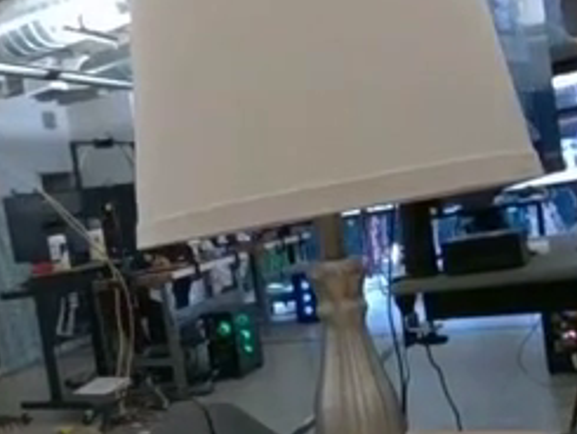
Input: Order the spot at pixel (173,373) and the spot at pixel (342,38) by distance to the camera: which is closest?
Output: the spot at pixel (342,38)
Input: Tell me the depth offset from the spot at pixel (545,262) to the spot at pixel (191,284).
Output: ~401 centimeters
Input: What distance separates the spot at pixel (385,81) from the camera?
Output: ~42 centimeters
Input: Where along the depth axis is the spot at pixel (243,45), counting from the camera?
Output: ~43 centimeters
